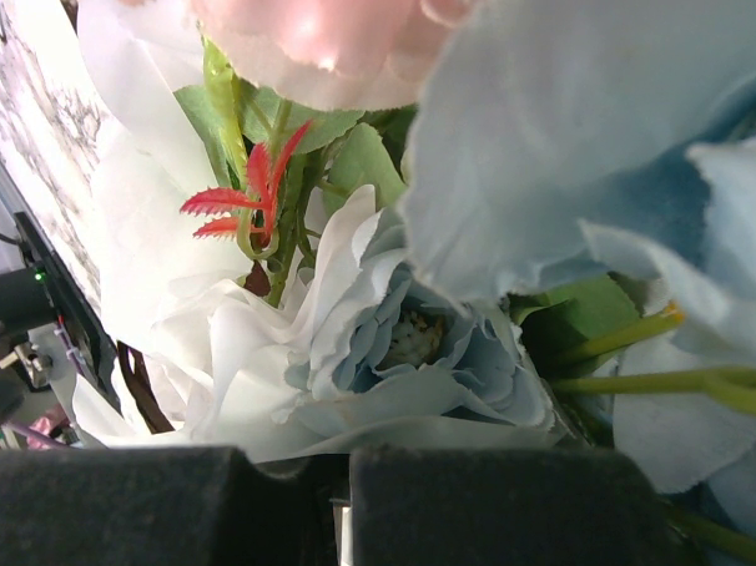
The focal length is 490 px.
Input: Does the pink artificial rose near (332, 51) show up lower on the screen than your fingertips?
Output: No.
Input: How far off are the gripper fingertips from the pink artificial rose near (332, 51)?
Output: 113 millimeters.
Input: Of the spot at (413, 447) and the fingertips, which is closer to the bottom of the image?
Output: The spot at (413, 447).
